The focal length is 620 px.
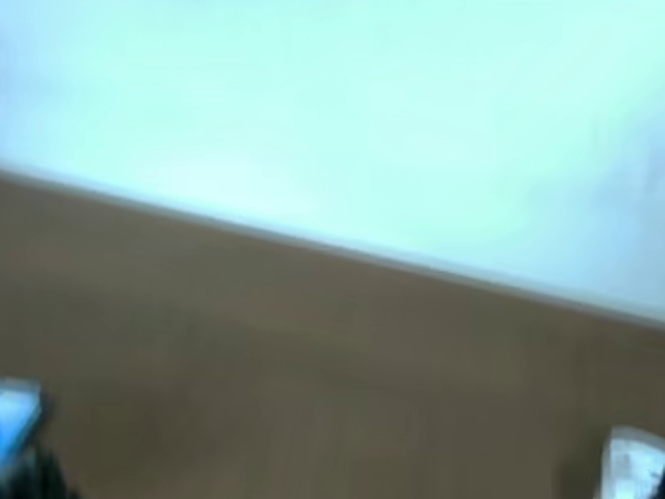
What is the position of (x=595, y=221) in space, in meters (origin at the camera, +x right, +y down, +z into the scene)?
(0.267, -0.029, 0.608)

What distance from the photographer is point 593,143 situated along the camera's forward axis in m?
0.560

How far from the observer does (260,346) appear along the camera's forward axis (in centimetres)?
58.5

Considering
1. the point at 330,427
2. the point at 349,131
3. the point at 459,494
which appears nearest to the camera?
the point at 459,494

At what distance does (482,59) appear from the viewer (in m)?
0.546

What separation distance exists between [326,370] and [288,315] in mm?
79

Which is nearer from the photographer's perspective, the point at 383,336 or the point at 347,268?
the point at 383,336

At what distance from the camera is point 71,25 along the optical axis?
0.650 meters

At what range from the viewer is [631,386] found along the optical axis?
564 millimetres

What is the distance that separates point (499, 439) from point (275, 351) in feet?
0.710

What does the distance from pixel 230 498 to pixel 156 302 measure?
0.752 feet

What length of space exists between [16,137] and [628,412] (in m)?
0.749

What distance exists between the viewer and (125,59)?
2.150 ft

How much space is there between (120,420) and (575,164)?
46.9 centimetres

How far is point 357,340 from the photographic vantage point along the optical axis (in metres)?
0.596

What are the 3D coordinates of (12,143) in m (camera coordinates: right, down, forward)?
(-0.392, -0.130, 0.776)

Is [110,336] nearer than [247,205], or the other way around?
[110,336]

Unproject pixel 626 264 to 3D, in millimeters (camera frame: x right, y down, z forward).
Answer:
(308, 16, 628)

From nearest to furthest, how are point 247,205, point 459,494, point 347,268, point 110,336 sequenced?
point 459,494 → point 110,336 → point 347,268 → point 247,205

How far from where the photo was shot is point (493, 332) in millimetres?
610

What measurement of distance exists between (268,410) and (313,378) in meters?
0.053

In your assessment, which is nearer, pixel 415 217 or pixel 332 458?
pixel 332 458

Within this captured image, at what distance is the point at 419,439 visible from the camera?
1.682ft
